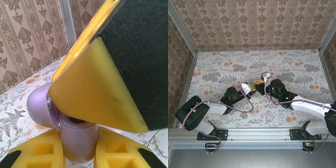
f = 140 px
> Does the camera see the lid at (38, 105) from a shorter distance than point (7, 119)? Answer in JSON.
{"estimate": true}
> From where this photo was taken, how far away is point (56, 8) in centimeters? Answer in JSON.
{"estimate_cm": 70.8}
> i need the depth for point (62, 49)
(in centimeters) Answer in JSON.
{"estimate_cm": 79.3}
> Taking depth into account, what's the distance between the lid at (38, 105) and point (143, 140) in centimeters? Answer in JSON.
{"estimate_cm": 24.8}
